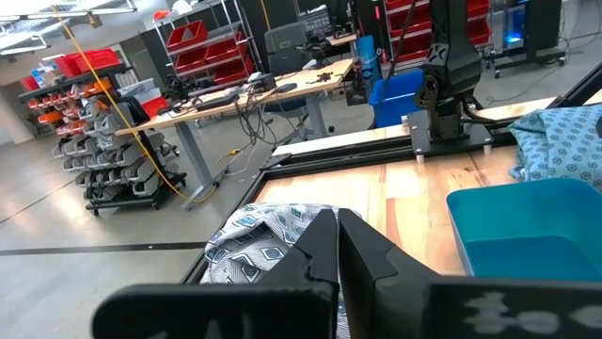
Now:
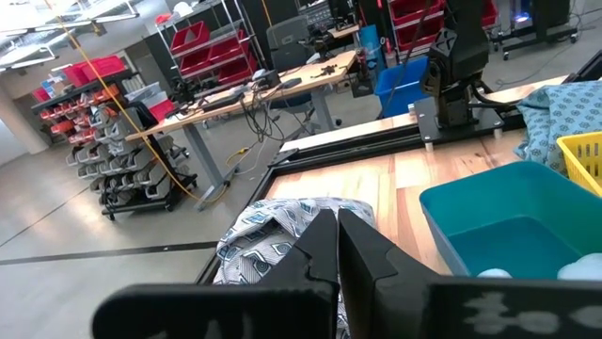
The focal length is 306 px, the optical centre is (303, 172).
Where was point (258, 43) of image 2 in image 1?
[255, 46]
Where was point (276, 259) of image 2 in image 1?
[264, 264]
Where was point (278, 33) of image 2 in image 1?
[276, 37]
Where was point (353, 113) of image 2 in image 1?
[346, 121]
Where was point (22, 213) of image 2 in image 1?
[2, 204]
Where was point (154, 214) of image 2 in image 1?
[140, 211]
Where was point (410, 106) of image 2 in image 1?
[403, 118]
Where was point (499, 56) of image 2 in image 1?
[490, 73]
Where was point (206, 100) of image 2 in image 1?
[200, 99]
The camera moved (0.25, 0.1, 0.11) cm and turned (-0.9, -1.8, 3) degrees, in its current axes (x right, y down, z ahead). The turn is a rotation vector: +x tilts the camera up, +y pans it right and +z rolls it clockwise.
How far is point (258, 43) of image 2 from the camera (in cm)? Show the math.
Match in image 1: (255, 46)
Lens distortion: small
Without the rotation = (255, 46) rotated by (0.9, 1.8, -3) degrees = (258, 43)
Disparity in x = 258 − 258 = 0 px, too small to triangulate
Estimated depth ≈ 431.3 cm
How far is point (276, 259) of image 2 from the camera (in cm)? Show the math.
Match in image 1: (264, 264)
Lens distortion: small
Without the rotation = (264, 264) rotated by (0.9, 1.8, -3) degrees = (279, 260)
Disparity in x = 279 − 276 = 3 px, too small to triangulate
Estimated depth ≈ 26.9 cm
